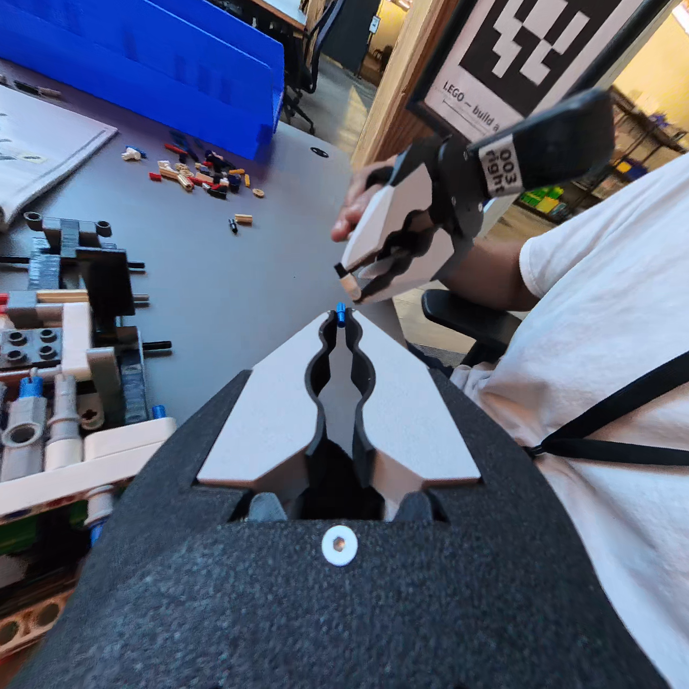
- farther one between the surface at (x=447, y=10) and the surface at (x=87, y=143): surface at (x=447, y=10)
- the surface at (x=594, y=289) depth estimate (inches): 10.7
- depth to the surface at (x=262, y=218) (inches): 12.3
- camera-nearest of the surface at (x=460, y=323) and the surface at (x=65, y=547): surface at (x=65, y=547)
